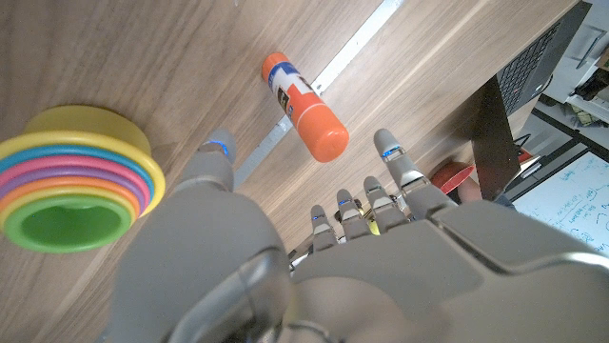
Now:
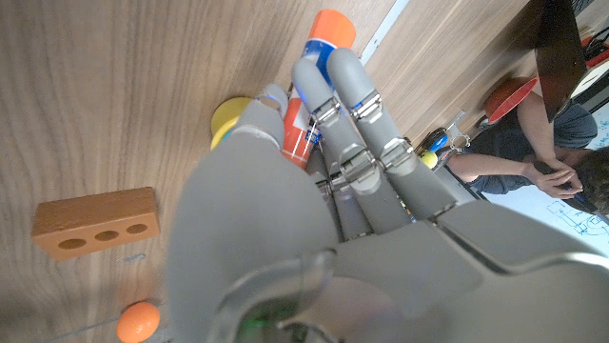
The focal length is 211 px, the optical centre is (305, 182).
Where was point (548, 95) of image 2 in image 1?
[484, 183]
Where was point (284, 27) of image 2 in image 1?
[173, 24]
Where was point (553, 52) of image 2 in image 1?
[489, 144]
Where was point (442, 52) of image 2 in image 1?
[393, 121]
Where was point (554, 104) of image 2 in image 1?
[490, 192]
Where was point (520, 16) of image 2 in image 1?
[461, 108]
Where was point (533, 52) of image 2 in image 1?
[470, 143]
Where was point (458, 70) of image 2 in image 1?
[408, 143]
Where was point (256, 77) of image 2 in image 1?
[125, 86]
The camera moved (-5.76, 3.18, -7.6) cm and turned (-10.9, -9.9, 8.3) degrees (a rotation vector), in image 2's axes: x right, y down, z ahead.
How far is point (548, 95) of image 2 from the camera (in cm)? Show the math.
Same point in image 1: (484, 183)
Lens distortion: small, but non-square pixels can throw off triangulation
Depth ≈ 56.0 cm
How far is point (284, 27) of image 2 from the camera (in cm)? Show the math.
Same point in image 1: (173, 24)
Lens distortion: small, but non-square pixels can throw off triangulation
Depth ≈ 21.2 cm
